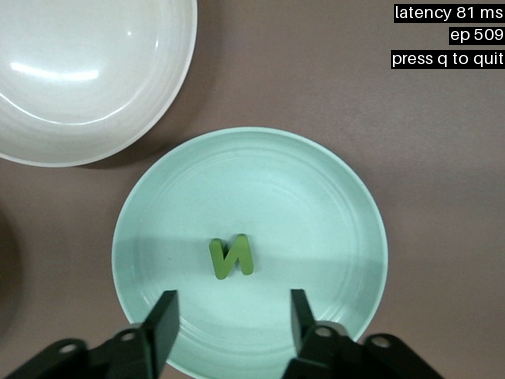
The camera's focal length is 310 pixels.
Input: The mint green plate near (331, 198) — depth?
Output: Estimated at 230 millimeters.
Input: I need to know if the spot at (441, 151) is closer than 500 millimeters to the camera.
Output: Yes
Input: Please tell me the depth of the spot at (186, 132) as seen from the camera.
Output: Roughly 233 millimeters from the viewpoint.
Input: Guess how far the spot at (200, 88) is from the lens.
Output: Its depth is about 228 millimeters.
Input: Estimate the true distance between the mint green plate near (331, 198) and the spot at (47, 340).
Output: I get 270 millimeters.
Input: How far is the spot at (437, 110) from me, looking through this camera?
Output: 230 millimeters, roughly.
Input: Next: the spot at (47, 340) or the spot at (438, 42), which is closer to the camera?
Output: The spot at (438, 42) is nearer.
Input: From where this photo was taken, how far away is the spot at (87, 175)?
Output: It's about 238 millimeters away.
